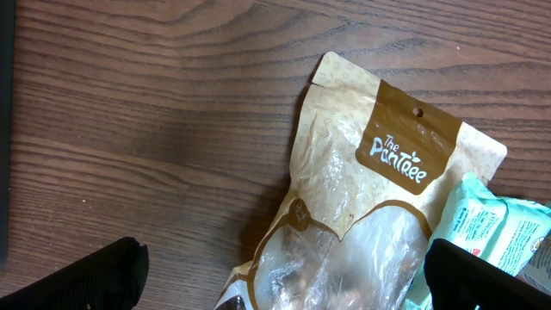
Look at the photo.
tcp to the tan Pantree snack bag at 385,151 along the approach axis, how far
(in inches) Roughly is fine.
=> ~4 in
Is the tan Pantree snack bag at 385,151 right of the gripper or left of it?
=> right
